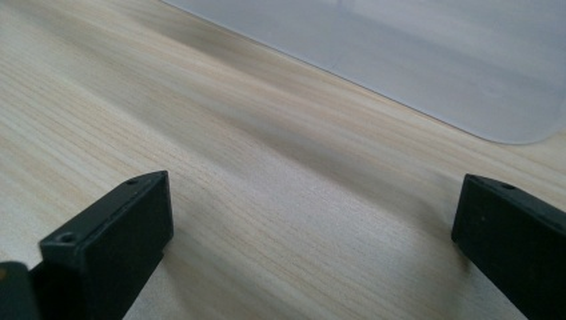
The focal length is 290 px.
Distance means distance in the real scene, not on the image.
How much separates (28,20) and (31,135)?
0.073m

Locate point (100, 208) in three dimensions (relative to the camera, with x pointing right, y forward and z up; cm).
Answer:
(-3.9, 6.2, -1.0)

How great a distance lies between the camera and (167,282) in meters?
0.089

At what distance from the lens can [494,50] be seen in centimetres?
13.5

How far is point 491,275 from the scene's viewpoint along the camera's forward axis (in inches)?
2.75

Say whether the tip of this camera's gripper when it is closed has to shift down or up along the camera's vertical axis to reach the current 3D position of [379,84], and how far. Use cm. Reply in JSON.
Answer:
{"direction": "up", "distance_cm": 3.9}

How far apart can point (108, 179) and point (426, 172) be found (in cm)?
11.5

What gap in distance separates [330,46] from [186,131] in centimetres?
7.7

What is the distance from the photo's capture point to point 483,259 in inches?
2.84

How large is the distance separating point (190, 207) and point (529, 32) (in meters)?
0.176

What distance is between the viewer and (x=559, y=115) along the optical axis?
0.385 feet

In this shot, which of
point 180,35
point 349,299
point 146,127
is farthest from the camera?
point 180,35

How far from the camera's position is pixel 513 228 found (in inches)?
2.52

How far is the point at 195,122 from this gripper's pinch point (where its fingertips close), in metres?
0.049

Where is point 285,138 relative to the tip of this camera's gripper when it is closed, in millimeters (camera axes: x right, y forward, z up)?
(-8, 0, 15)

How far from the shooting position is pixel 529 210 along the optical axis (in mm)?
62

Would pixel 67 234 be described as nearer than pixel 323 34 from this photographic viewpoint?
Yes

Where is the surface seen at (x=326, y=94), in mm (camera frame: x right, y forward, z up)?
(18, 122, 28)

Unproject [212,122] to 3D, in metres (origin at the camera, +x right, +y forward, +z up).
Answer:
(-0.028, 0.116, 0.015)

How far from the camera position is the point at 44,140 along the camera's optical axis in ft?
0.368

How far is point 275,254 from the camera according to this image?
92 millimetres

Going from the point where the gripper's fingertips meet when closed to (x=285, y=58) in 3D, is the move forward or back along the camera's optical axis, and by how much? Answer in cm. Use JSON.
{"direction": "forward", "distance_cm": 2.0}

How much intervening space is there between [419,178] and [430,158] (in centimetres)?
1.0

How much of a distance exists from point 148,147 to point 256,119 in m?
0.043

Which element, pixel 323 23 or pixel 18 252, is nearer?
pixel 18 252

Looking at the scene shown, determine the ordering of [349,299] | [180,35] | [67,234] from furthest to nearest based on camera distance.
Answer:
[180,35] > [349,299] > [67,234]

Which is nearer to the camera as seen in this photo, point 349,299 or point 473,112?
point 349,299
